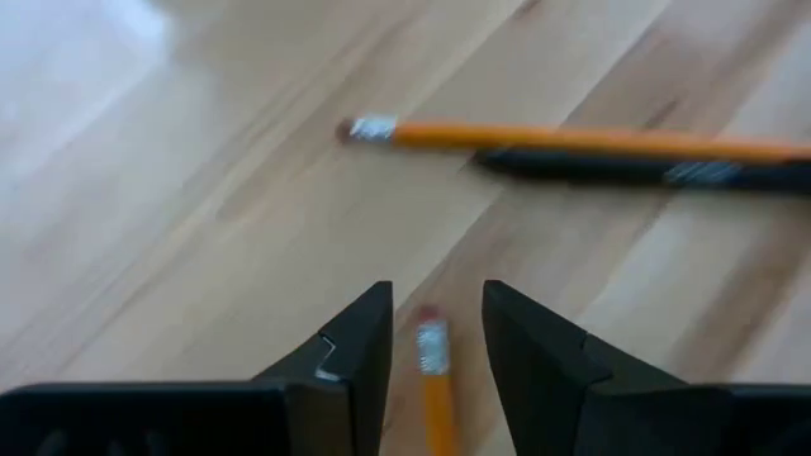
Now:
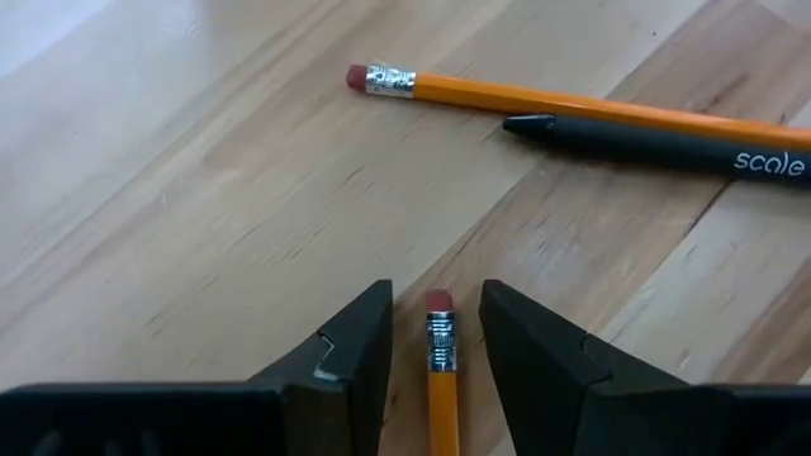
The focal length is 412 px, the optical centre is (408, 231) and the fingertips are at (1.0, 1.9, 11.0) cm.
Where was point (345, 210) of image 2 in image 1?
[341, 243]
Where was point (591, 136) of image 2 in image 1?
[546, 164]
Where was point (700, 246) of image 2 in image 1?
[650, 249]
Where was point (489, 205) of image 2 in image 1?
[466, 228]
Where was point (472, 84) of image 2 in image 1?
[444, 127]
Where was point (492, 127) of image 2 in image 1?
[463, 163]
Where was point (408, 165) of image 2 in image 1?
[393, 201]
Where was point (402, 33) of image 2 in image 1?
[380, 89]
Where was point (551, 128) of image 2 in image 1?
[512, 161]
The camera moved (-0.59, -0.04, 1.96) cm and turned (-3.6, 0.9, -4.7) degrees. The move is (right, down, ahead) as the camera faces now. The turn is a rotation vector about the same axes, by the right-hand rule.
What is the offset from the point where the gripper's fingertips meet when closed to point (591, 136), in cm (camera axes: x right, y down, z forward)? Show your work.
Same point in image 1: (546, 164)
Lens distortion: small
Without the rotation = (546, 164) rotated by (3.6, -0.9, 4.7) degrees = (546, 149)
Parallax in x = 546 - 591 = -45 px
Pixels from centre = 546 - 408 = 138 px
Depth = (focal length * move right - pixels from centre * move ahead) / parallax = (412 * (-0.59) - 138 * 1.96) / (-45) = (-243.08 - 270.48) / (-45) = -513.56 / (-45) = 11.4 cm
Right of the camera = (x - centre x) * depth / focal length = (591 - 408) * 11.4 / 412 = 5.1 cm
Down from the camera = (y - centre y) * depth / focal length = (136 - 231) * 11.4 / 412 = -2.6 cm
From the fingertips = (right, down, depth) - fingertips = (5.1, -2.6, 11.4) - (1.0, 1.9, 11.0) = (4.1, -4.5, 0.4) cm
Between the fingers? no
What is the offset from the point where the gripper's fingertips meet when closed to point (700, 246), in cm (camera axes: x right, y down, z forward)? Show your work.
Same point in image 1: (650, 249)
Lens distortion: small
Without the rotation = (650, 249) rotated by (3.6, -0.9, 4.7) degrees = (640, 242)
Parallax in x = 640 - 700 = -60 px
Pixels from centre = 640 - 408 = 232 px
Depth = (focal length * move right - pixels from centre * move ahead) / parallax = (412 * (-0.59) - 232 * 1.96) / (-60) = (-243.08 - 454.72) / (-60) = -697.8 / (-60) = 11.6 cm
Right of the camera = (x - centre x) * depth / focal length = (700 - 408) * 11.6 / 412 = 8.2 cm
Down from the camera = (y - centre y) * depth / focal length = (246 - 231) * 11.6 / 412 = 0.4 cm
From the fingertips = (right, down, depth) - fingertips = (8.2, 0.4, 11.6) - (1.0, 1.9, 11.0) = (7.2, -1.5, 0.6) cm
Between the fingers? no
